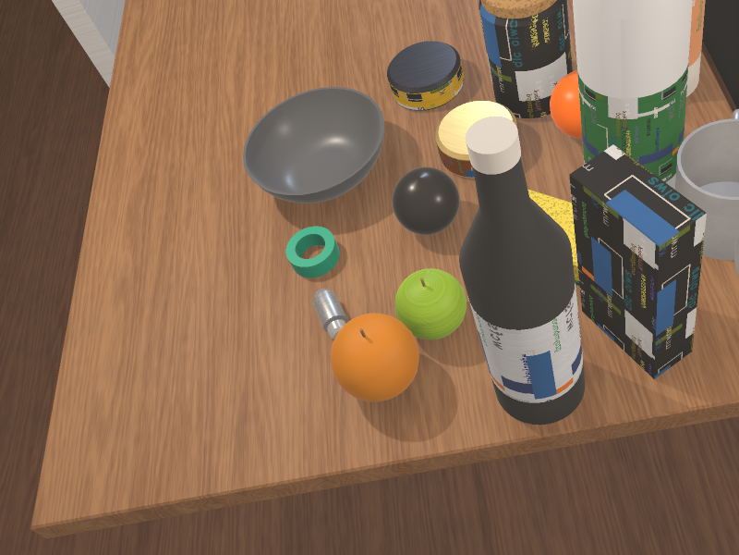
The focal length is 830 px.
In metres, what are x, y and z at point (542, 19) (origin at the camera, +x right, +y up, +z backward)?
(0.164, 0.244, -0.784)

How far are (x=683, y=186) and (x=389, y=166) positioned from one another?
321 millimetres

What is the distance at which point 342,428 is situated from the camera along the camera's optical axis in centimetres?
73.1

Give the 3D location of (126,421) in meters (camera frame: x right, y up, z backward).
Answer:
(-0.234, -0.138, -0.795)

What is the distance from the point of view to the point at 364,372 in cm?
68.6

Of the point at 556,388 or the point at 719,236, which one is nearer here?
the point at 556,388

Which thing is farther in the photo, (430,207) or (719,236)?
(430,207)

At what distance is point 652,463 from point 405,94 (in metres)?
0.787

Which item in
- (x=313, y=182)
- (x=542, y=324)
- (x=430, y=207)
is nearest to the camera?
(x=542, y=324)

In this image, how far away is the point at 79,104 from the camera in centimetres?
235.1

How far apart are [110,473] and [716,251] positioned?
1.911ft

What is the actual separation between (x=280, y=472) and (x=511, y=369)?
233 mm

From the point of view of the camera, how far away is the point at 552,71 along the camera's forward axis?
837 millimetres

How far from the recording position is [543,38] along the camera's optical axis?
0.801 meters

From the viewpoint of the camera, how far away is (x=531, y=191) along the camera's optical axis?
31.05 inches

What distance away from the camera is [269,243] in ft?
2.893

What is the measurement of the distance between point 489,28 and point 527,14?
45 mm

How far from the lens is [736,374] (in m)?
0.668

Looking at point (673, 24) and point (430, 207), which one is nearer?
point (673, 24)

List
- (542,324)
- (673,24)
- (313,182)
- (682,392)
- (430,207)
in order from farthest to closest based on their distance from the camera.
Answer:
(313,182)
(430,207)
(682,392)
(673,24)
(542,324)

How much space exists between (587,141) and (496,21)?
15.8cm

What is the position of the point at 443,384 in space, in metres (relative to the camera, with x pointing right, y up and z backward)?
(0.066, -0.094, -0.731)

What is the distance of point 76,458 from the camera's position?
785mm
